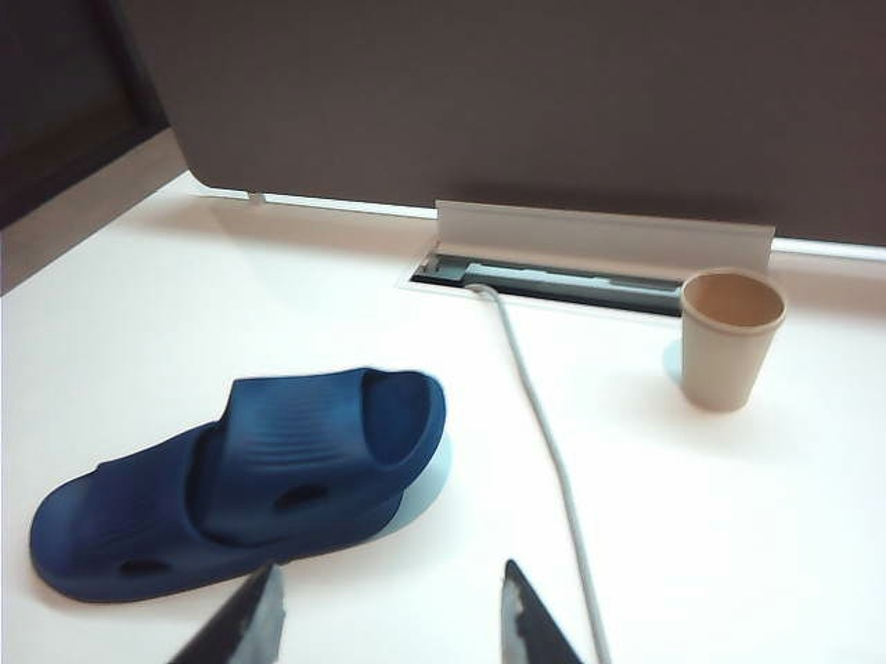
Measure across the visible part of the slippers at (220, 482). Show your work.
Real span ≈ 32.2 cm
Edge pixels: (29, 534), (445, 422)
Apparent span = √((445 − 29)² + (534 − 422)²) = 431 px
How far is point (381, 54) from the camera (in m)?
0.693
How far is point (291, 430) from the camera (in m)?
0.421
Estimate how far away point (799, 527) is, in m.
0.435
